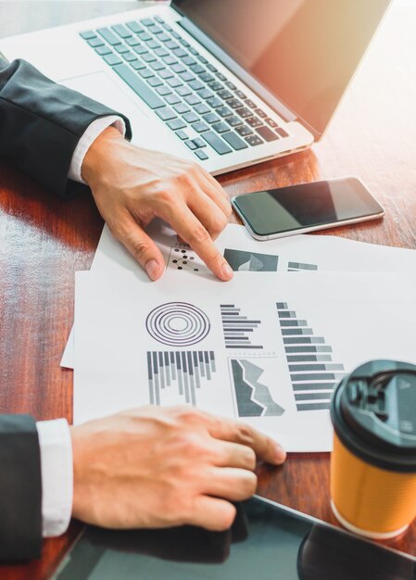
Could you estimate how far the white shirt cuff located at column 56, row 475 is from the camera? Measure in cm. Around 89.5 cm
Can you tell how far the keyboard key located at column 139, row 86 is from the camera? Measure in cm. Around 128.0 cm
please estimate depth for the smartphone located at column 306, row 208
Measure in cm. Around 114.1 cm
quick q: the laptop keyboard located at column 182, row 88 under 56 cm from the cam? No
How far away from the viewer does the laptop hinge located at column 237, row 69 sit? Measure in cm. Around 129.1 cm
Compute the depth of pixel column 122, row 493 in camera coordinates. Measure in cm. Around 88.7 cm
